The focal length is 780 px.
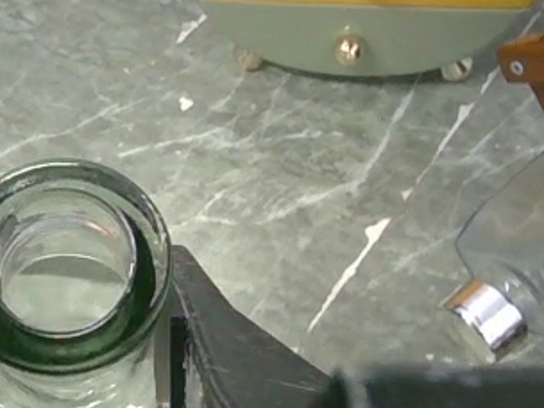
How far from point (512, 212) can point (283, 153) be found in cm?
23.0

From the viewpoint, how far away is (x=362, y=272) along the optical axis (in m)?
0.55

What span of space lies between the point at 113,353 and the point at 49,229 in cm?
2.2

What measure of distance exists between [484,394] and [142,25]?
2.153 feet

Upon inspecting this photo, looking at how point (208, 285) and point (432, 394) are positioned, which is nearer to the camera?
point (432, 394)

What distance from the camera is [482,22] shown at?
543 millimetres

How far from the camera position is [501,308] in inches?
14.56

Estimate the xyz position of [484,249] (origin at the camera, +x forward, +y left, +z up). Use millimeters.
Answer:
(390, -95, -21)

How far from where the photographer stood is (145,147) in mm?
597

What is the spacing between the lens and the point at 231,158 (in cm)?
59.1

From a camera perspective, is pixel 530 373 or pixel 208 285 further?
pixel 208 285

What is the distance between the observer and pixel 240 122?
607 millimetres

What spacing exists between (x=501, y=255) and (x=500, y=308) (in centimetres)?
2.5

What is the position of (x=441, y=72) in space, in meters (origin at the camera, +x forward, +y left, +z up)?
(0.618, -0.123, 0.100)

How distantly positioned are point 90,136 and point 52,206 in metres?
0.50

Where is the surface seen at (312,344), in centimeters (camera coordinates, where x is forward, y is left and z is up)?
(52.1, -2.3, -9.0)

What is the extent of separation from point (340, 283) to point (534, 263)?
0.19 metres

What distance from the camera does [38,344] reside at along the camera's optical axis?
0.11m

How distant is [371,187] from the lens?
57.8cm

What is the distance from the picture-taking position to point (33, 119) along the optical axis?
24.12 inches
